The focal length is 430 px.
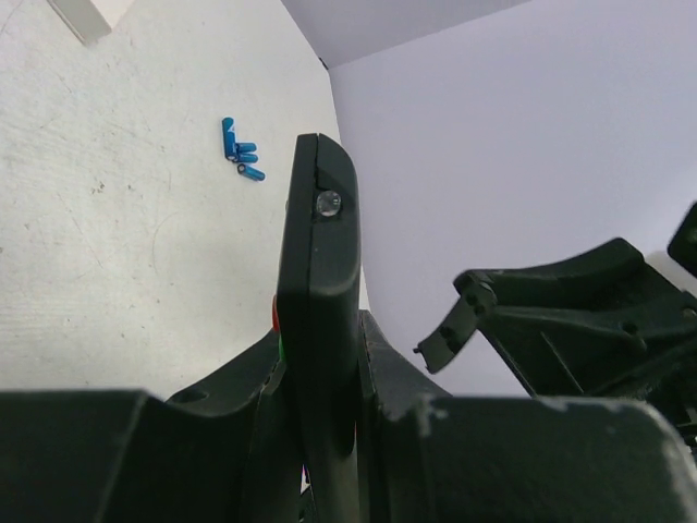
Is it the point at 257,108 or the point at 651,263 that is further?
the point at 257,108

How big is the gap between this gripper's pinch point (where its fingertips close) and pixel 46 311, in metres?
0.16

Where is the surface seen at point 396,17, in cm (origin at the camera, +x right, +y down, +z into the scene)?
(9.9, -48.6, 83.1)

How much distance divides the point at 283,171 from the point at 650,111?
2.227ft

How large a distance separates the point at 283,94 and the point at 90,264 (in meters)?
0.45

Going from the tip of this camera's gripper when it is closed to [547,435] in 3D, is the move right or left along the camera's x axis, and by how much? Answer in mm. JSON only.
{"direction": "right", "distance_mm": 20}

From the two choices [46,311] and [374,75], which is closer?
[46,311]

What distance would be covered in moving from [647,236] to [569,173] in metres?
0.17

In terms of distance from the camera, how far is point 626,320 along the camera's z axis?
8.89 inches

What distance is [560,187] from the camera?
2.603ft

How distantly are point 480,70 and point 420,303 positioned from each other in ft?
1.59

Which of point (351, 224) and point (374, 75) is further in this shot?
point (374, 75)

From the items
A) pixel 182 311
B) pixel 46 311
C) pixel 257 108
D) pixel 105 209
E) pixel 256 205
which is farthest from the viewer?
pixel 257 108

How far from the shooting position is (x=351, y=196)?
8.6cm

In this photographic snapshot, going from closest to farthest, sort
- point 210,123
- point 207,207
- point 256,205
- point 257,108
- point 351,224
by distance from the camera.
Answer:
point 351,224 → point 207,207 → point 210,123 → point 256,205 → point 257,108

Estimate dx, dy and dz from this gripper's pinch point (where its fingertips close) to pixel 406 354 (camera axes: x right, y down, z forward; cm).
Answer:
(12.4, 15.7, 69.8)

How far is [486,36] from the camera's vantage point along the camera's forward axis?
86.1 centimetres

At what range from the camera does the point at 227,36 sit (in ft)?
1.57

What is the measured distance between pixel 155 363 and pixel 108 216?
0.10 metres

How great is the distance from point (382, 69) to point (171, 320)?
31.53 inches

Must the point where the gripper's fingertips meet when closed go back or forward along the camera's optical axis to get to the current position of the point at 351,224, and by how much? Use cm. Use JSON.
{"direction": "back", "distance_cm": 6.8}

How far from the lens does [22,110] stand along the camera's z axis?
0.733 ft

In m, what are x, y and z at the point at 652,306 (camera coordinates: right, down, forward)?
(0.167, 0.022, 0.230)

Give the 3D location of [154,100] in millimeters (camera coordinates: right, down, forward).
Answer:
(-150, -129, 330)

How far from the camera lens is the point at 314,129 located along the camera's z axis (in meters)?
0.73

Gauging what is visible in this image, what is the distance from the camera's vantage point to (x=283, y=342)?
76mm

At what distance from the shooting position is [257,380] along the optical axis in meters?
0.08
